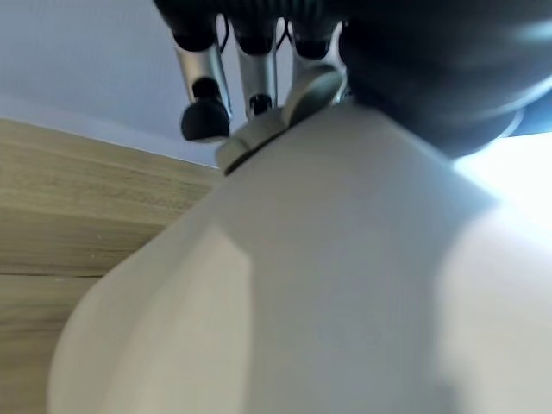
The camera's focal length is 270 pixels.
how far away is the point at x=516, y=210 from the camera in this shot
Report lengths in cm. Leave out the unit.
7.4

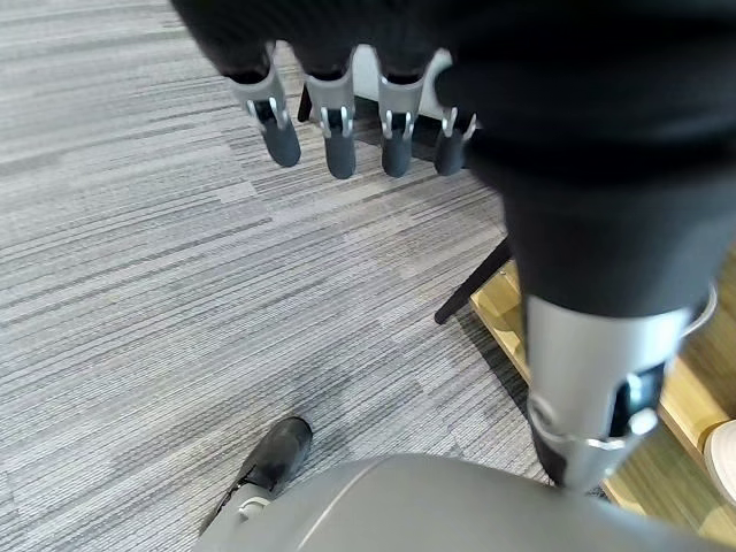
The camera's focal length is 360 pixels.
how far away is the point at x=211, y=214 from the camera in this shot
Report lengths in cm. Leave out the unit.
68.2

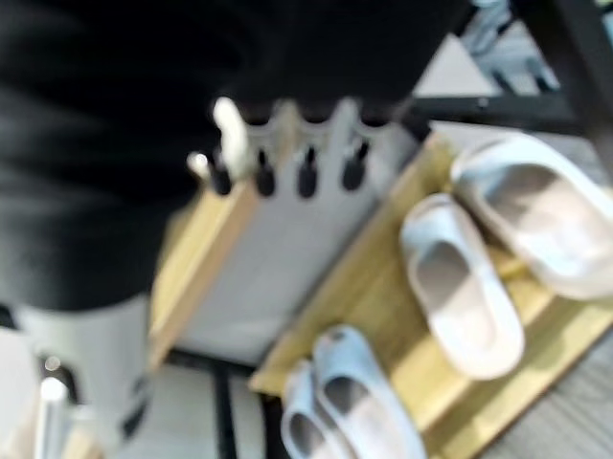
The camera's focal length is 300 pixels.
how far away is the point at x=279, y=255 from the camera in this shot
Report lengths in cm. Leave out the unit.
56.8

